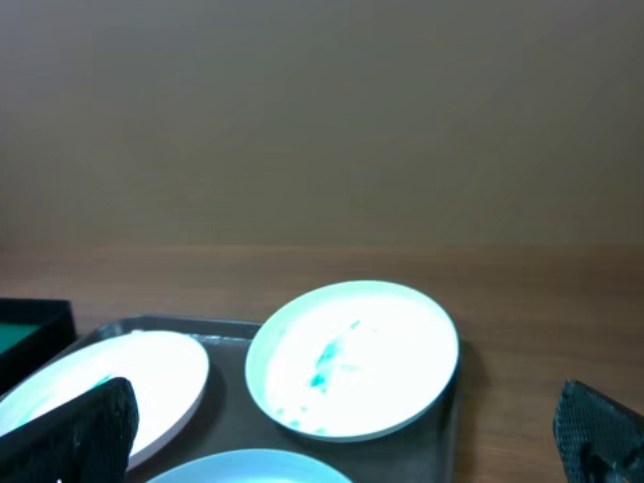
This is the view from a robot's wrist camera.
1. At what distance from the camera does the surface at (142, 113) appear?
66.4 cm
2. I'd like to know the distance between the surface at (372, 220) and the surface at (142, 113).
37.9 cm
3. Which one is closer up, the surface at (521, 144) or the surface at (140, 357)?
the surface at (140, 357)
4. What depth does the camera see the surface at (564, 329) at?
40.8 cm
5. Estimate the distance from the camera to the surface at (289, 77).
57.6 cm
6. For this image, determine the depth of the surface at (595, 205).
53.5 cm
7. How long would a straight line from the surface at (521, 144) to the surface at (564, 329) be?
24.0 cm
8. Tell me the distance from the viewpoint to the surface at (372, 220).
63.0 cm
